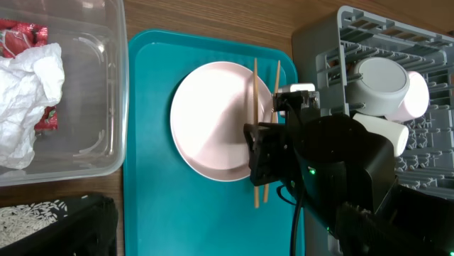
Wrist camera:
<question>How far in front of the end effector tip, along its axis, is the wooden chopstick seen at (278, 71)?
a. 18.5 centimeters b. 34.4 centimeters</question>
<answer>b</answer>
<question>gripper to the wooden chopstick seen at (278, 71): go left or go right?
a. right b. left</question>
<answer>a</answer>
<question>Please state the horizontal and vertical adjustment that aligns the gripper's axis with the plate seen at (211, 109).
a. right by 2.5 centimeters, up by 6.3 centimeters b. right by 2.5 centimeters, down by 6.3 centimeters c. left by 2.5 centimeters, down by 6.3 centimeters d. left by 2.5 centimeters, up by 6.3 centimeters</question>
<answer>c</answer>
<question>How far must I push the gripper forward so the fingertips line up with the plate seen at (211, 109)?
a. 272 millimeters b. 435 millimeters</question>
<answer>a</answer>
